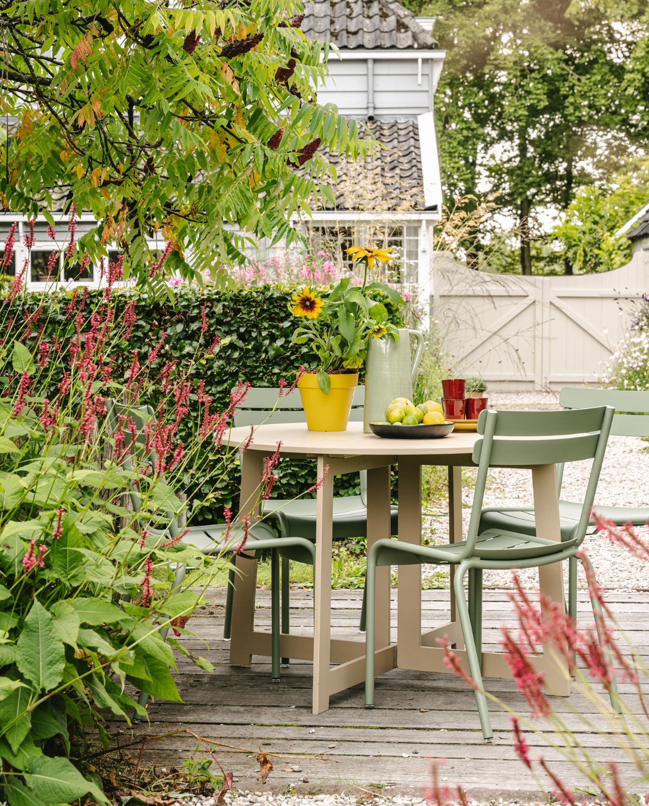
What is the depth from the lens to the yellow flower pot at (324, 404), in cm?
330.1
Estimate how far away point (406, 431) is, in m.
3.012
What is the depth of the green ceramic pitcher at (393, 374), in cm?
318.4
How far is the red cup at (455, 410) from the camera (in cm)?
337.7
